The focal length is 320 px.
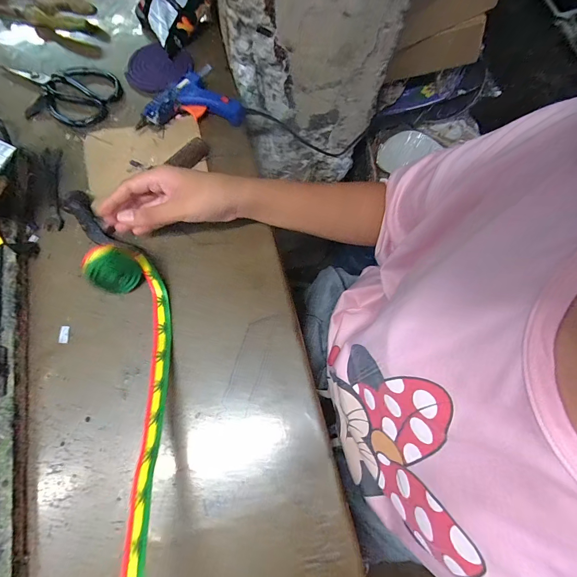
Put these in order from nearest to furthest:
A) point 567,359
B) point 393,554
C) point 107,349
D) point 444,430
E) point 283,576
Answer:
1. point 567,359
2. point 444,430
3. point 283,576
4. point 107,349
5. point 393,554

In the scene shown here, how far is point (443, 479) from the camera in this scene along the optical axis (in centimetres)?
25.0

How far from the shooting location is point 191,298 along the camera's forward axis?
1.261 feet

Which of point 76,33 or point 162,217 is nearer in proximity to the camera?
point 162,217

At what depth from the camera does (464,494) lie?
0.758ft

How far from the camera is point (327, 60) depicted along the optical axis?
416mm

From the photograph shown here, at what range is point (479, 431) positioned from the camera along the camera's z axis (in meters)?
0.22

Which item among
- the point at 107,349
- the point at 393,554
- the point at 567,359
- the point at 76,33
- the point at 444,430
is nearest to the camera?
the point at 567,359

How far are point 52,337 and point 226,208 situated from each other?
9.73 inches

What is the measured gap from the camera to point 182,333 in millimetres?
371

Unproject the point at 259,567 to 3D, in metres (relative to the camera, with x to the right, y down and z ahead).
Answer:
(-0.028, 0.267, 0.310)

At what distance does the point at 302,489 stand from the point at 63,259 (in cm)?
38.2

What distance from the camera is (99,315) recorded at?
1.238 ft

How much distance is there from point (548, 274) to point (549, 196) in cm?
4.9

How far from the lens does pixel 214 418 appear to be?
0.35 metres

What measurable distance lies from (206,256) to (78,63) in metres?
0.38

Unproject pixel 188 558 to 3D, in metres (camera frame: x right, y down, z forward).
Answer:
(-0.096, 0.258, 0.309)

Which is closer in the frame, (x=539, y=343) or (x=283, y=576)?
(x=539, y=343)

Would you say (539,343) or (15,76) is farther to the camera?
(15,76)

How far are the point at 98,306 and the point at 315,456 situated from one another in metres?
0.30

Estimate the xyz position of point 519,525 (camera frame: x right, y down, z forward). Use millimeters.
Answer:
(144, 147, 201)

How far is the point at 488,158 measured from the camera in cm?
25.2

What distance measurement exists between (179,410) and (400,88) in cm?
72.8
